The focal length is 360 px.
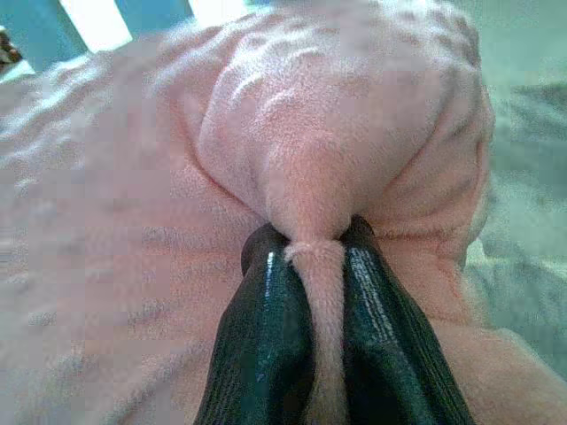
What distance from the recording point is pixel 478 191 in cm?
12.1

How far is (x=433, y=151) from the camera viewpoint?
10.4 centimetres

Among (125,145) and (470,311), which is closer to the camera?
(470,311)

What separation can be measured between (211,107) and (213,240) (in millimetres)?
45

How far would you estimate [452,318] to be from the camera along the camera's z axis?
0.100 meters

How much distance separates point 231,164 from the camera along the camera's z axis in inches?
4.19

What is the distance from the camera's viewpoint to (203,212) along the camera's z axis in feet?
0.359

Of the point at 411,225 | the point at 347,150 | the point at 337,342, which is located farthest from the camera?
the point at 411,225

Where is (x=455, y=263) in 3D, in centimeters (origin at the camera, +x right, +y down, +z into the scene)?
(5.5, 1.6, 11.3)

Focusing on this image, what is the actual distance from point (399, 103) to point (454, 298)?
0.194 ft

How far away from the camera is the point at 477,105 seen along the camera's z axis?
0.116 m

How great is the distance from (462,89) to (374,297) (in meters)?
0.083

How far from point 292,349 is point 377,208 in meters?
0.061

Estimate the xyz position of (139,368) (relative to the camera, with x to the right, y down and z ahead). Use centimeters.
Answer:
(-3.5, 3.9, 8.9)

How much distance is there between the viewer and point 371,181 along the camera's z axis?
0.303 feet

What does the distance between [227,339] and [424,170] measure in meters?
0.075

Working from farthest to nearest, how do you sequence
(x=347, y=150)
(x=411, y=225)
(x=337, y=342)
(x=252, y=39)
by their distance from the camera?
(x=252, y=39) > (x=411, y=225) > (x=347, y=150) > (x=337, y=342)

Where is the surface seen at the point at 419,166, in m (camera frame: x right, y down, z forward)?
(0.040, -0.013, 0.104)

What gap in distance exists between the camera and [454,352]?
82 mm

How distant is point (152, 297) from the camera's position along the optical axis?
0.319ft

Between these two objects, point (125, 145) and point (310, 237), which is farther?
point (125, 145)

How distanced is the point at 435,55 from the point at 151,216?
0.341ft

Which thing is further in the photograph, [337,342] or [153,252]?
[153,252]
